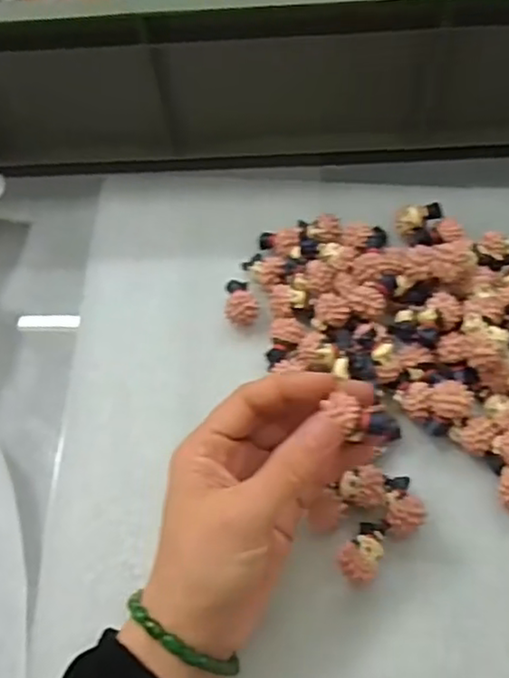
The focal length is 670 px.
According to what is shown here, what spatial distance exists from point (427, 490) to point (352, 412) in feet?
0.315

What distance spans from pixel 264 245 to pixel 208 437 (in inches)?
6.76

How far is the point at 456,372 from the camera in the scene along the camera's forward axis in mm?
364

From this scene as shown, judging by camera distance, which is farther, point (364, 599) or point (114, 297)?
point (114, 297)

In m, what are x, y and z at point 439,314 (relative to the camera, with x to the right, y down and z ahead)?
(0.099, -0.013, 0.360)

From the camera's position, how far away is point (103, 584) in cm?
32.6

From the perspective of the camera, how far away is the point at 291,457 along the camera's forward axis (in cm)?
26.5

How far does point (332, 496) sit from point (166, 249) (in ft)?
0.646

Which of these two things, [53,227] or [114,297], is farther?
[53,227]

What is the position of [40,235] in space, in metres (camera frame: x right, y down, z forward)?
(-0.144, -0.070, 0.451)

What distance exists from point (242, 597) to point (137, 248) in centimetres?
24.3

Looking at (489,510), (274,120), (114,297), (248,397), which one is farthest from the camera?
(274,120)

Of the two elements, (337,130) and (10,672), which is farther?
(337,130)

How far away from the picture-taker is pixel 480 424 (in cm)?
33.9

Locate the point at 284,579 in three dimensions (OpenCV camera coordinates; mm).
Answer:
(15, 116, 318)

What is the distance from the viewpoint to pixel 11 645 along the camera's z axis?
0.313 metres

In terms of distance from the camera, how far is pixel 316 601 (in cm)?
31.6

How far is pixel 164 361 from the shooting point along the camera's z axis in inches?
15.41

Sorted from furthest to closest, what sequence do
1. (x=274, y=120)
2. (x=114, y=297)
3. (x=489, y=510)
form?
(x=274, y=120), (x=114, y=297), (x=489, y=510)

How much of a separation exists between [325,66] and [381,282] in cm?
15.2

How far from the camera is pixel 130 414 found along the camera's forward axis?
372 mm

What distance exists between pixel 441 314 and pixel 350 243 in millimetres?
81

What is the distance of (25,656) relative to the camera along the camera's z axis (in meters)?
0.307
